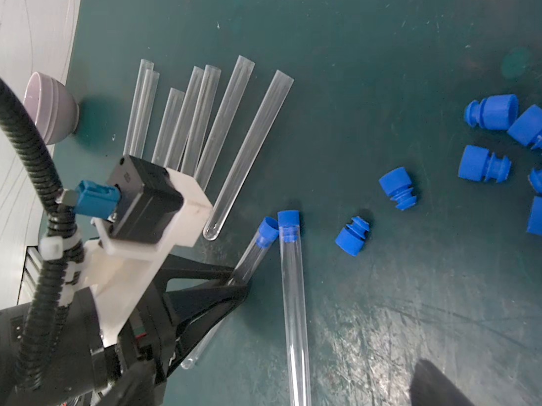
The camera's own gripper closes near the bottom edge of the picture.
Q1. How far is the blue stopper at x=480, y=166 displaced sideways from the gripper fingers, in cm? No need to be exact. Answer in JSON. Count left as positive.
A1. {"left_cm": -10}

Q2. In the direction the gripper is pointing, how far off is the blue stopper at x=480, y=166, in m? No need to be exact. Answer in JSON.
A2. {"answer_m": 0.09}

